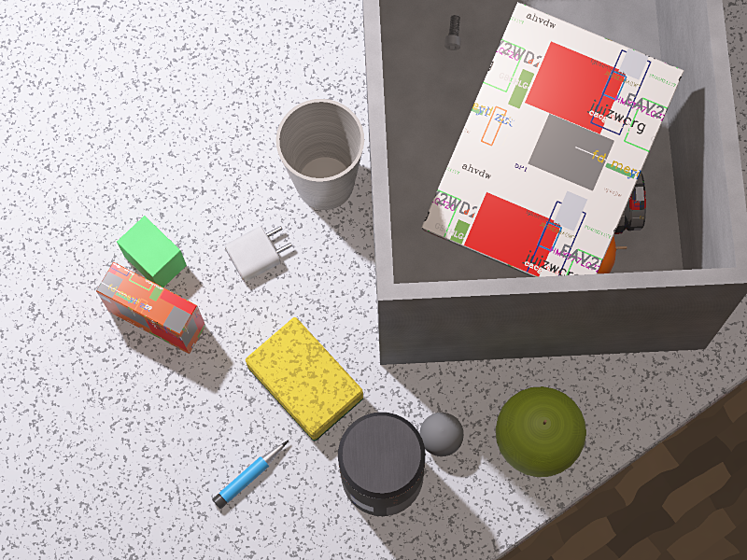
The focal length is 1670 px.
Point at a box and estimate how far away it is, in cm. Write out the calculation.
Pixel: (552, 147)
Endpoints: (503, 264), (600, 37)
Size in pixels = √((600 - 503)² + (264 - 37)²) = 247 px
Actual size ≈ 20.8 cm
Depth = focal length · actual size / size in pixels = 1670 · 20.8 / 247 = 140.6 cm
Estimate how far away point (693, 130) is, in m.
1.475
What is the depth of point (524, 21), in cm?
140.8
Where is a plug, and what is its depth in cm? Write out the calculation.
Pixel: (254, 253)
Endpoints: (250, 232), (269, 268)
Size in pixels = √((269 - 250)² + (268 - 232)²) = 41 px
Actual size ≈ 3.9 cm
Depth = focal length · actual size / size in pixels = 1670 · 3.9 / 41 = 158.9 cm
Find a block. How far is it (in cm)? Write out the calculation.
Pixel: (151, 252)
Endpoints: (129, 230), (174, 276)
Size in pixels = √((174 - 129)² + (276 - 230)²) = 64 px
Actual size ≈ 6.1 cm
Depth = focal length · actual size / size in pixels = 1670 · 6.1 / 64 = 159.2 cm
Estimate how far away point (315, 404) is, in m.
1.492
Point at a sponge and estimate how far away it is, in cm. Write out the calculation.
Pixel: (304, 378)
Endpoints: (269, 338), (340, 418)
Size in pixels = √((340 - 269)² + (418 - 338)²) = 107 px
Actual size ≈ 9.8 cm
Depth = focal length · actual size / size in pixels = 1670 · 9.8 / 107 = 153.0 cm
